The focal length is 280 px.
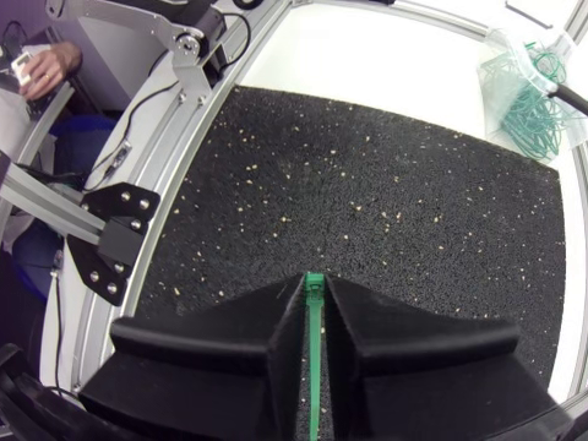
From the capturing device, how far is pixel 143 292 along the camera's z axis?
1.054ft

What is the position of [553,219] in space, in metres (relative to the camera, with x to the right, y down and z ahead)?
(0.399, 0.006, 0.292)

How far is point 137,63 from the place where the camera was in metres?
1.191

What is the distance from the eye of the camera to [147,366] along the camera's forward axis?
1.52 inches

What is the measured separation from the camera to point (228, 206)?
349 millimetres

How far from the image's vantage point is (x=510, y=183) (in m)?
0.320

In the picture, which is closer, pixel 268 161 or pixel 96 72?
pixel 268 161

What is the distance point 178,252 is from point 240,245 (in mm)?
85

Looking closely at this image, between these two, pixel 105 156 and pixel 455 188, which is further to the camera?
pixel 105 156

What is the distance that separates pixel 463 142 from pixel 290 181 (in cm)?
26.4

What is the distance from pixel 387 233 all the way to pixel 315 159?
0.133 m

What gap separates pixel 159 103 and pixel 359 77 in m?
0.368

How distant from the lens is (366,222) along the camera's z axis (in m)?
0.325

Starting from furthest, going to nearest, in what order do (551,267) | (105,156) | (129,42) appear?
(129,42) → (105,156) → (551,267)

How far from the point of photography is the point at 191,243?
0.337 metres

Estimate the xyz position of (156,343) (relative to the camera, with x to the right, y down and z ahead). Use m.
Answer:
(-0.023, 0.021, 0.040)

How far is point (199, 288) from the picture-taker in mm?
317
